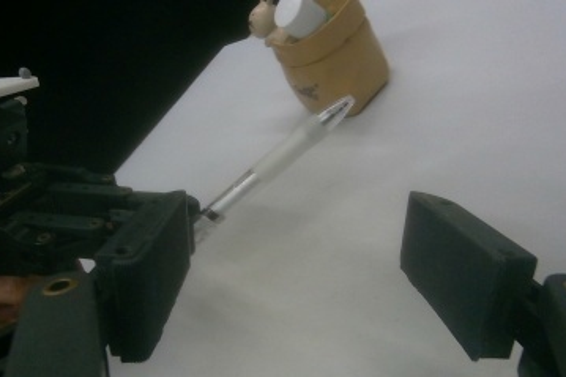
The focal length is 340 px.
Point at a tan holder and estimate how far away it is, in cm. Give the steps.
Location: (333, 63)
Endpoints: (286, 79), (376, 39)
Apparent span = sqrt((376 - 286)^2 + (79 - 39)^2) = 98 px
Physical span: about 7.4 cm
Depth = focal length * physical span / apparent span = 340 * 7.4 / 98 = 25.7 cm
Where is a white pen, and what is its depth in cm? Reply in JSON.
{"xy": [317, 126], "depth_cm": 14.7}
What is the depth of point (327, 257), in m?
0.206
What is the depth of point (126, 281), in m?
0.066
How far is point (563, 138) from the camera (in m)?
0.170
